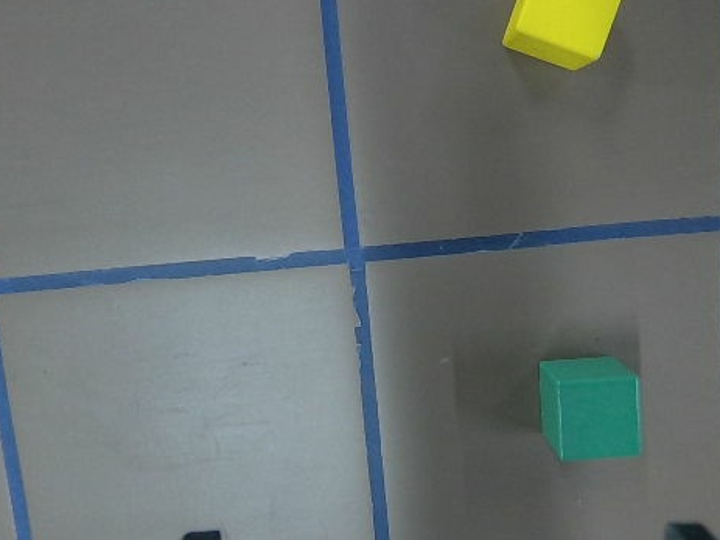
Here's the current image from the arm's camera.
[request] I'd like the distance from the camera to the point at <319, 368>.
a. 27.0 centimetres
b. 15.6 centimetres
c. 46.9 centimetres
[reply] c
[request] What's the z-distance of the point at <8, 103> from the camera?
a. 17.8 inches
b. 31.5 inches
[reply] a
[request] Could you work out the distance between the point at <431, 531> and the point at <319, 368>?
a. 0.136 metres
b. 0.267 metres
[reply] a
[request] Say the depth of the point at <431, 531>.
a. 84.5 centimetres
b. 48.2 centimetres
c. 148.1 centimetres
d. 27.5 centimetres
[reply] b
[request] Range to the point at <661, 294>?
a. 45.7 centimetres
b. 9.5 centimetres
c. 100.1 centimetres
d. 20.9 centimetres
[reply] a
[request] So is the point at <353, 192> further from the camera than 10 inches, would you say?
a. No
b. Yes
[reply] b
